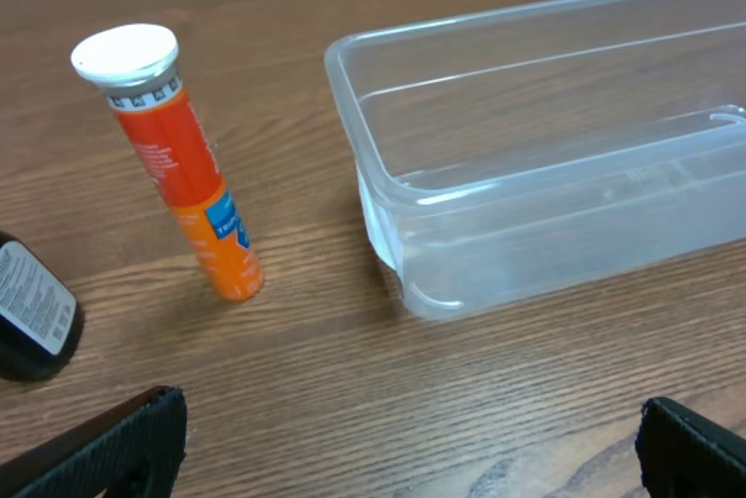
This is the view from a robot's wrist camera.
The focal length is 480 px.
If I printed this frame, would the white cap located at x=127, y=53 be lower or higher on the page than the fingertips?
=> Higher.
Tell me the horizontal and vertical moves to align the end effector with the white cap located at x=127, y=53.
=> 9.6 cm to the left, 6.1 cm up.
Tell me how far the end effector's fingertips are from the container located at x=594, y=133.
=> Roughly 30.5 cm.
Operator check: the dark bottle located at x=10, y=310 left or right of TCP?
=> Left.
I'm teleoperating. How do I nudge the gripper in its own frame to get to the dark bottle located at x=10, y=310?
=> 17.3 cm to the left, 4.2 cm down, 9.9 cm forward.
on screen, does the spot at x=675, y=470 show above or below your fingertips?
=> Below.
